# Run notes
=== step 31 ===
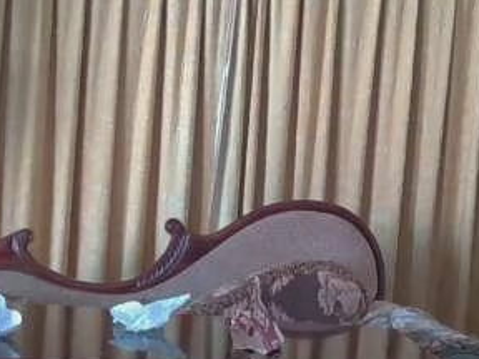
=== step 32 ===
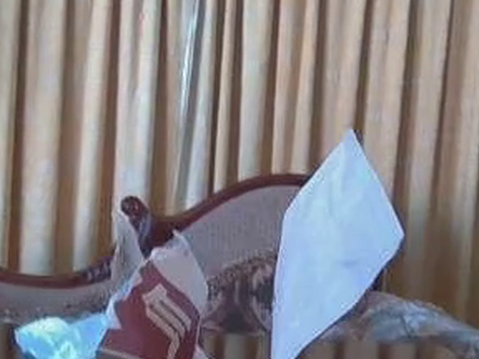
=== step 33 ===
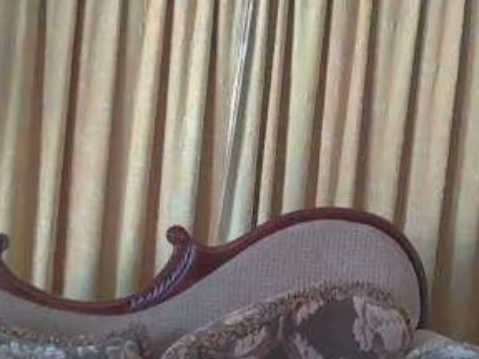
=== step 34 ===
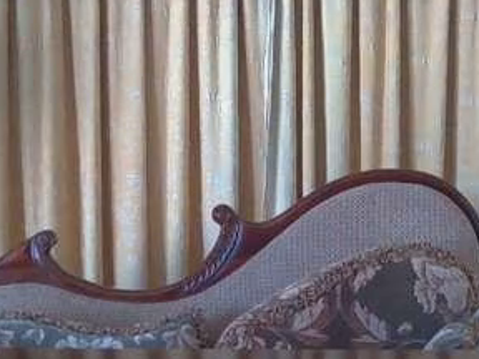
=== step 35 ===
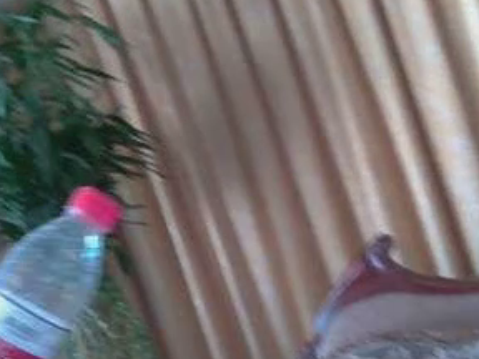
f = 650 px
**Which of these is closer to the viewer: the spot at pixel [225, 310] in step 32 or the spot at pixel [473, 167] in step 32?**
The spot at pixel [225, 310] in step 32

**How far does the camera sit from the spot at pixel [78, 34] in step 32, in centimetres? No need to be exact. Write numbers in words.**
Two hundred fifty-six centimetres

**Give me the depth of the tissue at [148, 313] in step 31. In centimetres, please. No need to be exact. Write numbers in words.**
One hundred seven centimetres

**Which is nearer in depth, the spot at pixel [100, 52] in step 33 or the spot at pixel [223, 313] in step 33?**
The spot at pixel [223, 313] in step 33

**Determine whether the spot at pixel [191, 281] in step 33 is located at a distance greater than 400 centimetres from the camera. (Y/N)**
N

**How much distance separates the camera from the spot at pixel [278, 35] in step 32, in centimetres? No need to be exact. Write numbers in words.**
Two hundred sixty-six centimetres

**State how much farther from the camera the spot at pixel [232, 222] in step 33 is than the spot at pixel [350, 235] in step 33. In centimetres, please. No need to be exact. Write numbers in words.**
Fifty-four centimetres

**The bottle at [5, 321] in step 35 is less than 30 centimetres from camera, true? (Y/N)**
N

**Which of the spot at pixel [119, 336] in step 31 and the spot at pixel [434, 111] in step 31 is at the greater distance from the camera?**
The spot at pixel [434, 111] in step 31

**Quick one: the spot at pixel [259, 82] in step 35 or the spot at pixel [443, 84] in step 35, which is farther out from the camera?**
The spot at pixel [259, 82] in step 35

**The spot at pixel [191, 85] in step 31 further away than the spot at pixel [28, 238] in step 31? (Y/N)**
Y

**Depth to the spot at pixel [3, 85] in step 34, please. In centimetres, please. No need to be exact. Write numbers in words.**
Two hundred fifty-seven centimetres

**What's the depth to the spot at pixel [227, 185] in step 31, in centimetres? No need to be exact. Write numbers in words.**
Two hundred ninety-nine centimetres

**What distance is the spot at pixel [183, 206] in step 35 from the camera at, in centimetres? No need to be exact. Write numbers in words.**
Two hundred seventy-eight centimetres

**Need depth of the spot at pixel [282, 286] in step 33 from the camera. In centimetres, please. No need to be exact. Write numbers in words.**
One hundred ninety-four centimetres

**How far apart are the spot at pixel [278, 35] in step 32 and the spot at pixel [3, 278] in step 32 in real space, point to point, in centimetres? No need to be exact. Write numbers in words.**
One hundred forty-two centimetres

